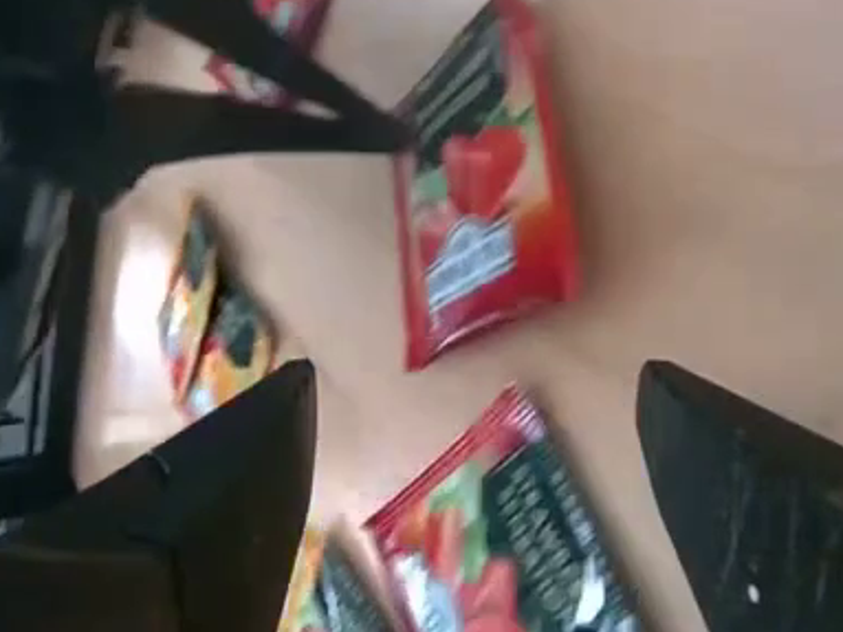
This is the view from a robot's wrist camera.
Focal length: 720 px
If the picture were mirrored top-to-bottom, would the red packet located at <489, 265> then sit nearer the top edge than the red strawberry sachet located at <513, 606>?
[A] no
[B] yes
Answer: [A]
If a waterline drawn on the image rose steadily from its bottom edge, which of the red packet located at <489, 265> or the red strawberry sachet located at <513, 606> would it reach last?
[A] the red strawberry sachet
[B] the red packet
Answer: [B]
